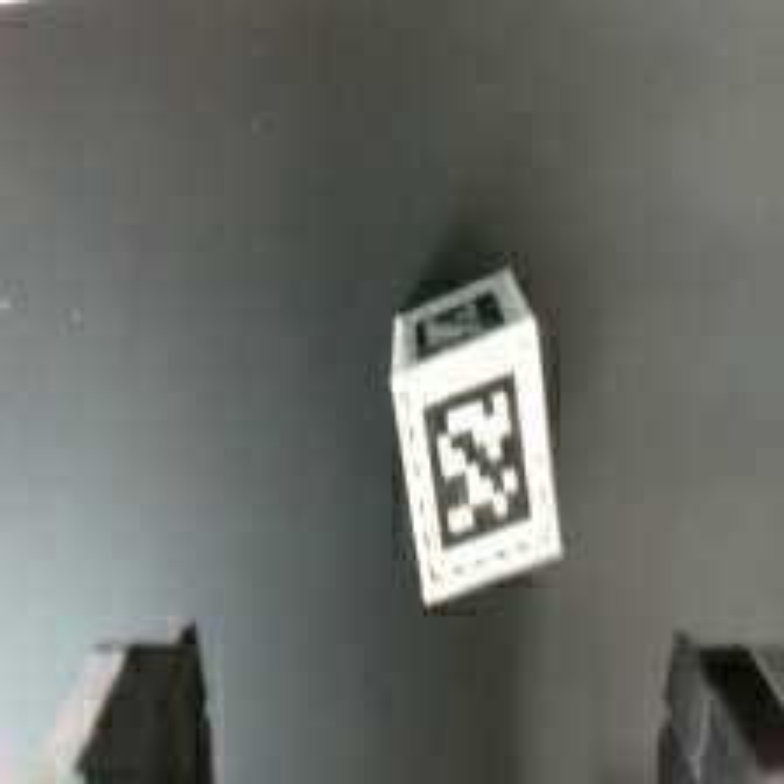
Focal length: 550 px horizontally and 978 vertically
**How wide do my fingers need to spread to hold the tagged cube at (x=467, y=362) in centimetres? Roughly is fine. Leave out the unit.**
3

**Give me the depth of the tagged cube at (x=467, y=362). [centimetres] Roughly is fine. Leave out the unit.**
11

